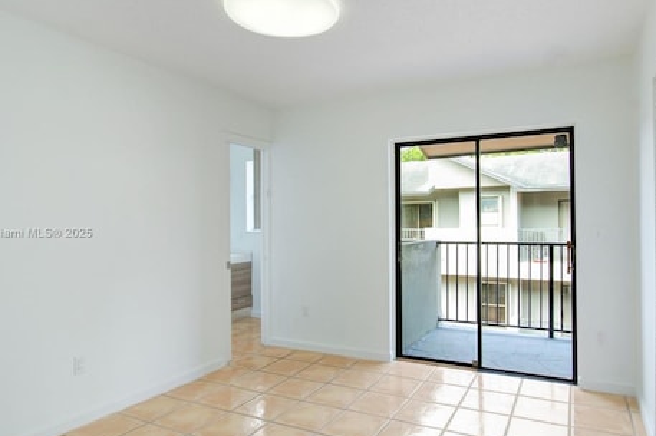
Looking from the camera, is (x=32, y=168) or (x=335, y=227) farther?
(x=335, y=227)

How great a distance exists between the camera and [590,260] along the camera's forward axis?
3.13 m

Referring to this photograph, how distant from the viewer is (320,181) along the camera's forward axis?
4.40 metres

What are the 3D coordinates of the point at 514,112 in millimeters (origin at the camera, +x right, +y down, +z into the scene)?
(1570, -881, 3450)

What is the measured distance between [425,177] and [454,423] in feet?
7.44

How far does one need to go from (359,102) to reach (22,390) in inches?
134

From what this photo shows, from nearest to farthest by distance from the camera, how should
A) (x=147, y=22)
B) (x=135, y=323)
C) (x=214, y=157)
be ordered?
(x=147, y=22) < (x=135, y=323) < (x=214, y=157)

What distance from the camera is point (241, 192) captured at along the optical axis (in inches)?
250

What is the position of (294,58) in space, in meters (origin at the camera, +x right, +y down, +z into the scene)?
(-0.23, -1.19, 3.25)

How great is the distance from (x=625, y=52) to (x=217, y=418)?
3891mm

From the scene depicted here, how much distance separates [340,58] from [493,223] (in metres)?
1.97

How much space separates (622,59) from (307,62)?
7.80 ft

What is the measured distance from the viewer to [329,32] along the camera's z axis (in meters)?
2.80

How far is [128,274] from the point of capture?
3.26 metres

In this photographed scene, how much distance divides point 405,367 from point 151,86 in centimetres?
318

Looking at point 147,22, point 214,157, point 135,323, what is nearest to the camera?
point 147,22

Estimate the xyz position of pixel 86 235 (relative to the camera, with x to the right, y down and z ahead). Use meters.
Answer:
(-1.61, 0.13, 3.02)

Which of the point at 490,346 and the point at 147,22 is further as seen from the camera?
the point at 490,346

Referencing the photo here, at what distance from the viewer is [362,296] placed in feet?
13.6

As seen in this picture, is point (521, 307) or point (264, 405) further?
point (521, 307)

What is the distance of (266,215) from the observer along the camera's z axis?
15.5 feet

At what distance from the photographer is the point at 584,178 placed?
3.15m

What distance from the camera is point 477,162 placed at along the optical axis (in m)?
3.70
